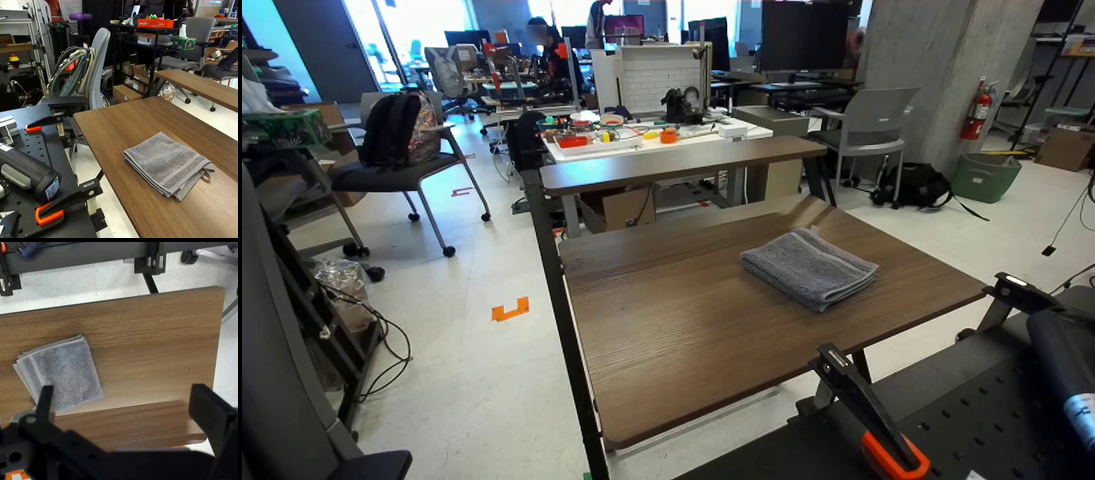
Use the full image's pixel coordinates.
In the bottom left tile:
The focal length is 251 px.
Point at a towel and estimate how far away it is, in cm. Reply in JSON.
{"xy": [67, 372], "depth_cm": 58.5}
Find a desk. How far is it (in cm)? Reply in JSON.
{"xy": [153, 341], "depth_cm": 59.4}
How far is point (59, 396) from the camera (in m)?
0.60
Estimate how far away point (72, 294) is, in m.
1.25
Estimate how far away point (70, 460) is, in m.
0.08
